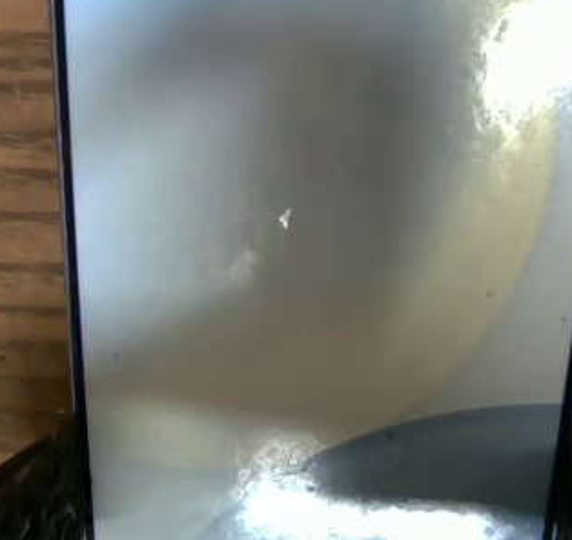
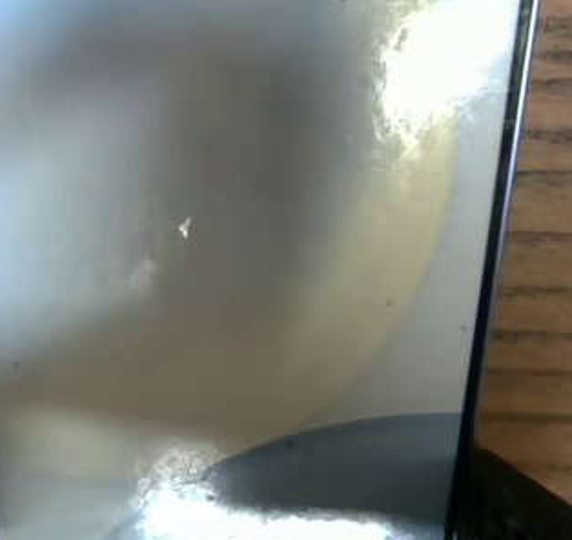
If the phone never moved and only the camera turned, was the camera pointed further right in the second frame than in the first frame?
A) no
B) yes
B) yes
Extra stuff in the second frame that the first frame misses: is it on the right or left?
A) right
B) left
A) right
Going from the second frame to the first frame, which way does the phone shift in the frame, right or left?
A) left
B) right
B) right
